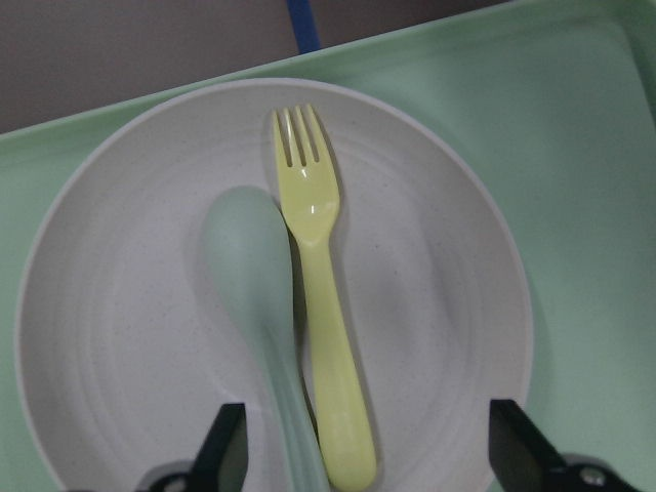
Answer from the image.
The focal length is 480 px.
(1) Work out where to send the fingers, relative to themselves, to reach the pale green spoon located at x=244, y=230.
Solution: left by 0.051 m, up by 0.060 m, forward by 0.059 m
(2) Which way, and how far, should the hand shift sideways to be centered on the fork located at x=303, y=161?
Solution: left by 0.024 m
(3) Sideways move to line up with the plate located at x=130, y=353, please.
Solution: left by 0.101 m
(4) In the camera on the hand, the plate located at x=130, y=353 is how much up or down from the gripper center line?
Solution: up by 0.006 m
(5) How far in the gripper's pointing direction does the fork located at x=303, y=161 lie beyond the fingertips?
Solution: 0.059 m
